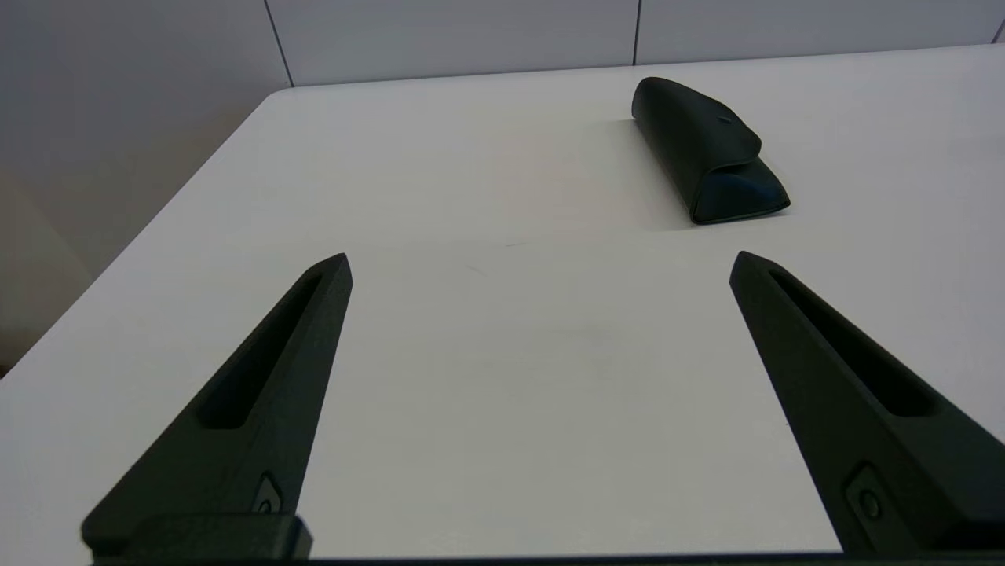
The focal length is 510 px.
> From this photo, how wide is the case at (707,149)? Answer in a sentence.
Width-wise, the case at (707,149) comes in at 7 cm.
